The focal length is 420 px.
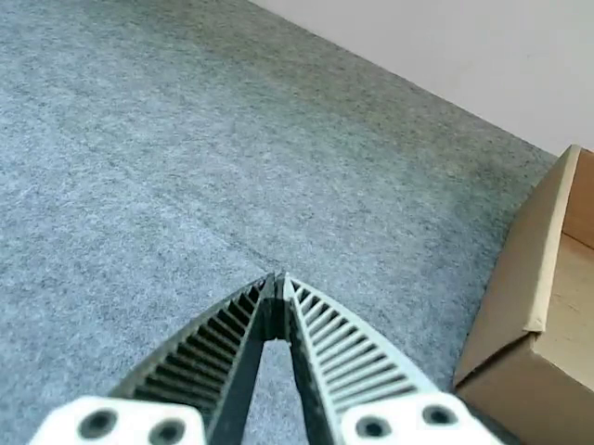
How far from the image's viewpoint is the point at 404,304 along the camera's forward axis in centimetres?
23.5

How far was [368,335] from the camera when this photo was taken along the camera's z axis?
9.7cm

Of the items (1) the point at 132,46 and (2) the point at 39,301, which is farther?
(1) the point at 132,46

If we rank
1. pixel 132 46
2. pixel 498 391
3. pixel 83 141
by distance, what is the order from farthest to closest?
pixel 132 46, pixel 83 141, pixel 498 391

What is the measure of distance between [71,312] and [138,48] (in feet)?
0.715

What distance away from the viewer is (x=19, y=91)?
26.0cm

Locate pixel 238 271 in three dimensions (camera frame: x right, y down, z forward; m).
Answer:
(-0.027, 0.028, 0.219)

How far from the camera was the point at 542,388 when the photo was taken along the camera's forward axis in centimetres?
16.3

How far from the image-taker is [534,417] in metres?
0.175

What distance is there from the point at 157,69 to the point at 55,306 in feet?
0.635

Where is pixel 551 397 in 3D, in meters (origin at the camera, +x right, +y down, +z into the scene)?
(0.102, 0.070, 0.164)

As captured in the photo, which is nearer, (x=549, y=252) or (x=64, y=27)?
(x=549, y=252)

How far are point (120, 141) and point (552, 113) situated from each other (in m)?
0.361

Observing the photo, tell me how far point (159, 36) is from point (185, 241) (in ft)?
0.661

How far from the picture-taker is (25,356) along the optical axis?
169 mm

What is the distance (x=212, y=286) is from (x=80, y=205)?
8.3cm

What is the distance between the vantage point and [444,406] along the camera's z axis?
7.4cm

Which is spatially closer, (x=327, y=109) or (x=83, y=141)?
(x=83, y=141)

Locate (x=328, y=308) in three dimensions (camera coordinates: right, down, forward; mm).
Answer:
(10, 23, 109)

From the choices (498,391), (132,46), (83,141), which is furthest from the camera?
(132,46)

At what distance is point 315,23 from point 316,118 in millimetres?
160

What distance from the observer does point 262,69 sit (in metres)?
0.347

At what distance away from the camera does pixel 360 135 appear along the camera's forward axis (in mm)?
327
